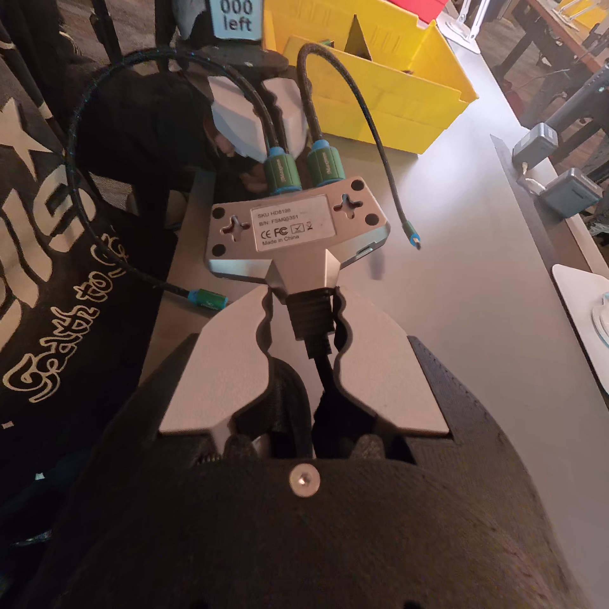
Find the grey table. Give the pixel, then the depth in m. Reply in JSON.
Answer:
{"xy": [461, 329], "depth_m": 0.324}

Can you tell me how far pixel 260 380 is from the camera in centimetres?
7.5

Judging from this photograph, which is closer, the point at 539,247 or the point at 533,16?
the point at 539,247

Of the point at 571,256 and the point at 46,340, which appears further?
the point at 571,256

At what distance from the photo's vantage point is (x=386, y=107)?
1.208ft

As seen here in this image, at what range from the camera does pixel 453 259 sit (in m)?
0.374

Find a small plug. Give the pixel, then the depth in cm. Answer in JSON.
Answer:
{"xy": [412, 235], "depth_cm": 33.4}

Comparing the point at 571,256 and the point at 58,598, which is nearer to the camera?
the point at 58,598

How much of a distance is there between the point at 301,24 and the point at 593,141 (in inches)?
131.22

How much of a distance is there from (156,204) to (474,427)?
0.493 metres

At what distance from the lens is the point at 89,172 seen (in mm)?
324

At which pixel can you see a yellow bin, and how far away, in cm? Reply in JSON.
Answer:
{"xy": [379, 85], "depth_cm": 33.6}

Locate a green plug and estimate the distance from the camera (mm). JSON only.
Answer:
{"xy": [207, 298], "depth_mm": 219}

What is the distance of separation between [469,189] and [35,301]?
2.019 ft

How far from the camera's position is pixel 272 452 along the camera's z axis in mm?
193

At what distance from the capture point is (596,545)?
0.260 m

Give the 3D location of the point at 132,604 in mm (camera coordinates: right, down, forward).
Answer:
(-25, 43, 36)

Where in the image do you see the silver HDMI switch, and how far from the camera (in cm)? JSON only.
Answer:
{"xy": [230, 239], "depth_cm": 13.6}

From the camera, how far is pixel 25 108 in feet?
0.660

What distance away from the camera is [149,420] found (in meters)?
0.064

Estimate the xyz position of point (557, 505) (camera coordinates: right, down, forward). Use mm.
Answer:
(263, 209, 266)

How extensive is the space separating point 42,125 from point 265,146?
8.29 inches
